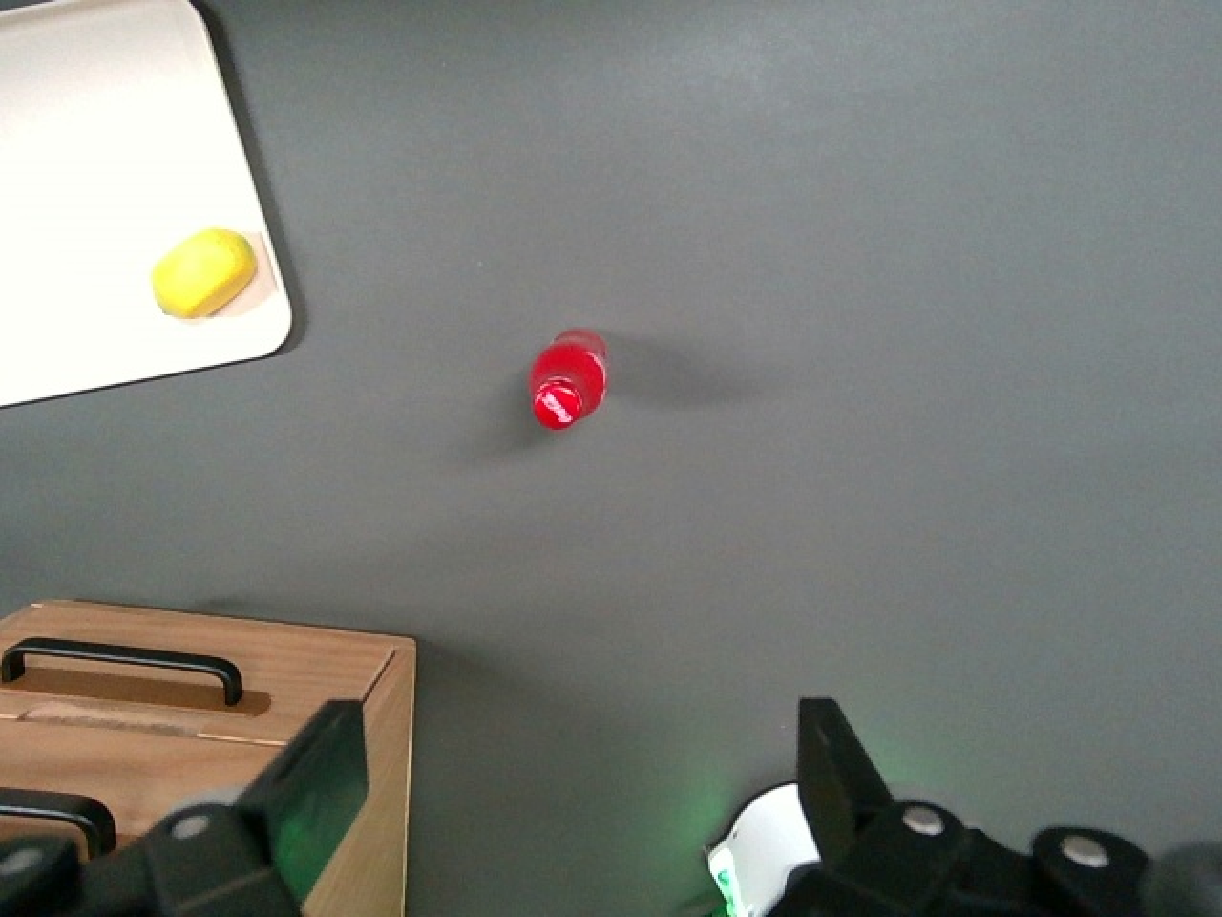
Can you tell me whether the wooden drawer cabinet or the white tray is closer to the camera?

the wooden drawer cabinet

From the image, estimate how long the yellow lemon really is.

8.1 cm

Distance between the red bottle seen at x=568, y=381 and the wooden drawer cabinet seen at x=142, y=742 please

35.6 cm

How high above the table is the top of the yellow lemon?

3.6 cm

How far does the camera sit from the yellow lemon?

53.2 cm

